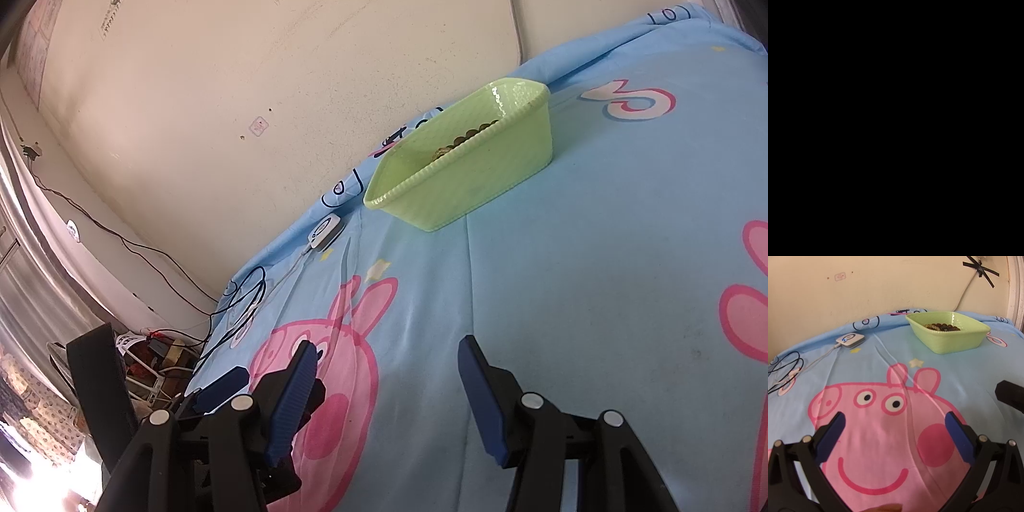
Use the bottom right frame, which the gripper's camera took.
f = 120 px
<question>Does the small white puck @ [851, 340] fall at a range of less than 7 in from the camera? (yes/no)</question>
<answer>No.</answer>
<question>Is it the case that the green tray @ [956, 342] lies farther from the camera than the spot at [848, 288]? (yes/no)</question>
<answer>No.</answer>
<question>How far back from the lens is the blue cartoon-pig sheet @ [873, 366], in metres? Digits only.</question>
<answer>0.220</answer>
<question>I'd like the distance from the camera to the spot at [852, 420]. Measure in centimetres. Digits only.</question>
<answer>14.6</answer>
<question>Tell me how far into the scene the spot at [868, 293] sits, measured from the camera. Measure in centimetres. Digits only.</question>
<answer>28.5</answer>
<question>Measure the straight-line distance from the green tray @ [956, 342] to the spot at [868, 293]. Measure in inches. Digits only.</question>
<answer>11.5</answer>
